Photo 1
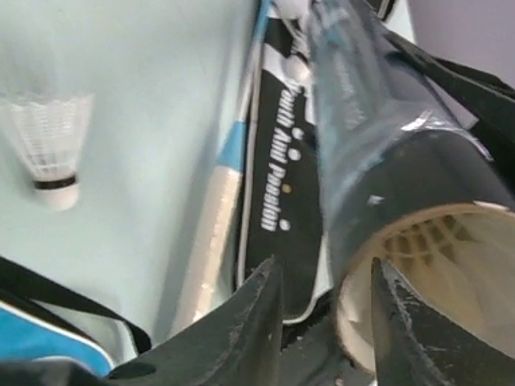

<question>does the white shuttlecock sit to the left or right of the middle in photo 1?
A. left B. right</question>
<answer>A</answer>
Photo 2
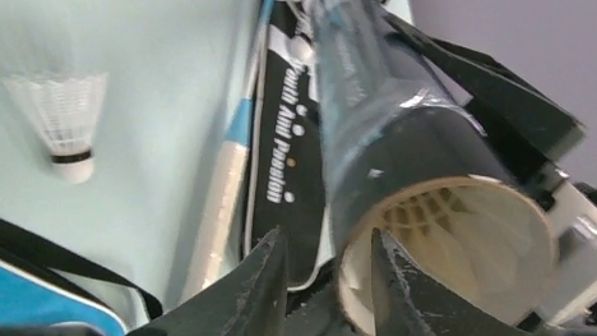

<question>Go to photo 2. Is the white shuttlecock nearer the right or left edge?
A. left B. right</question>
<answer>A</answer>
